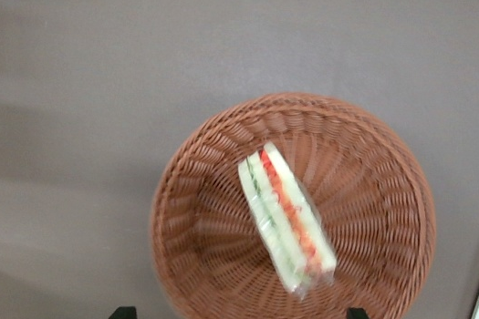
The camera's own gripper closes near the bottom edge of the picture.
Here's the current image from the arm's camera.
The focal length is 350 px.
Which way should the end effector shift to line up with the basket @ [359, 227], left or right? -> Right.
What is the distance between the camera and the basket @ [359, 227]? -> 402 millimetres.
